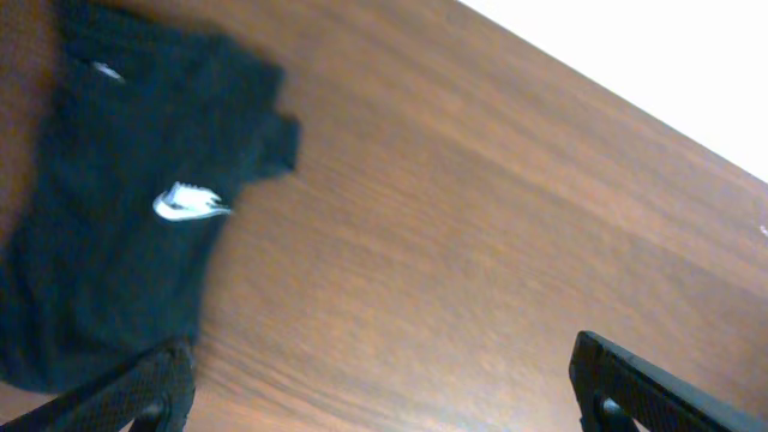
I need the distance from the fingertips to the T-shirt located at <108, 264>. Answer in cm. 27.1 centimetres
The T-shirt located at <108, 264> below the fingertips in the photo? no
